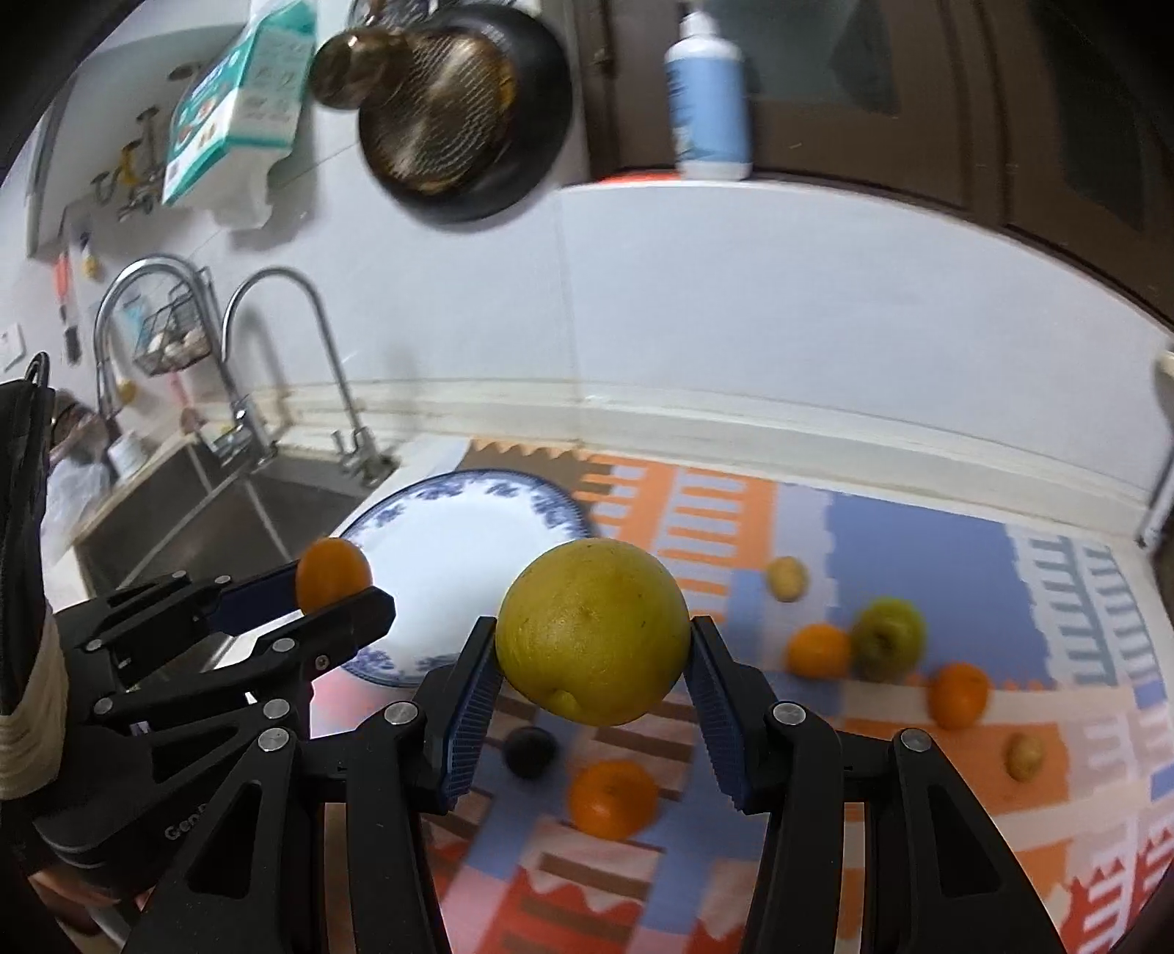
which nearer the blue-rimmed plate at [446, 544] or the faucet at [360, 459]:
the blue-rimmed plate
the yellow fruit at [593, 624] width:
1.9 in
